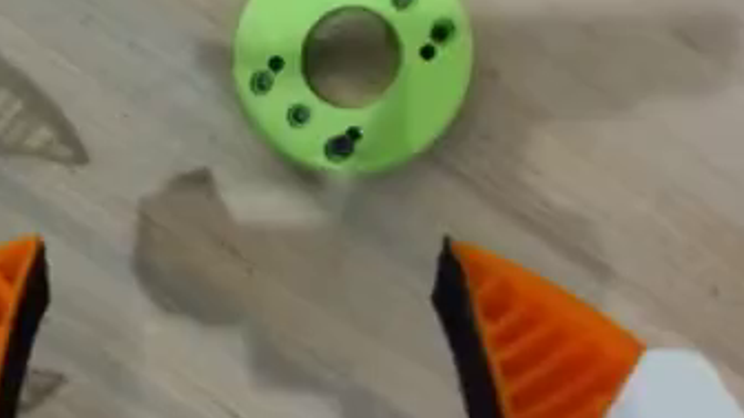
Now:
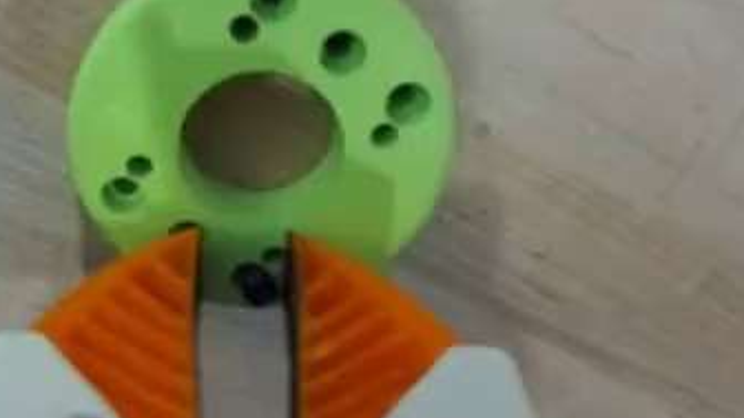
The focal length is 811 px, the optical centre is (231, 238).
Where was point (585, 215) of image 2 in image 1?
[568, 142]
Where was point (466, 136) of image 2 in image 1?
[482, 74]
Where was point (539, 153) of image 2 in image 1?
[534, 93]
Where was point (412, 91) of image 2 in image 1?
[447, 29]
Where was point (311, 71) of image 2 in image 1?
[385, 7]
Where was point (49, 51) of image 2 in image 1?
[228, 4]
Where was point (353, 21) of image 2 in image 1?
out of view
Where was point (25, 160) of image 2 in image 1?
[201, 73]
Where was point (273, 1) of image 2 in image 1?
out of view
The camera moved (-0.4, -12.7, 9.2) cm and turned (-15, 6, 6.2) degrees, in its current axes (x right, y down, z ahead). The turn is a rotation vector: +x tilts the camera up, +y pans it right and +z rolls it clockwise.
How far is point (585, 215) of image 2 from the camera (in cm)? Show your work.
Match in image 1: (568, 142)
Lens distortion: small
Corrected for the turn = (568, 142) rotated by (15, -6, -6.2) degrees = (468, -111)
Disparity in y = -111 - 215 = -326 px
Pixels from centre = -111 - 238 = -349 px
Depth = (focal length · move down - pixels from centre · move ahead) / disparity = (811 · (-12.7) - (-349) · 9.2) / (-326) = (-10299.7 - (-3210.8)) / (-326) = -7088.9 / (-326) = 21.7 cm
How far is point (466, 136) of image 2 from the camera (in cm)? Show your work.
Match in image 1: (482, 74)
Lens distortion: small
Corrected for the turn = (482, 74) rotated by (15, -6, -6.2) degrees = (378, -182)
Disparity in y = -182 - 136 = -318 px
Pixels from centre = -182 - 238 = -420 px
Depth = (focal length · move down - pixels from centre · move ahead) / disparity = (811 · (-12.7) - (-420) · 9.2) / (-318) = (-10299.7 - (-3864)) / (-318) = -6435.7 / (-318) = 20.2 cm
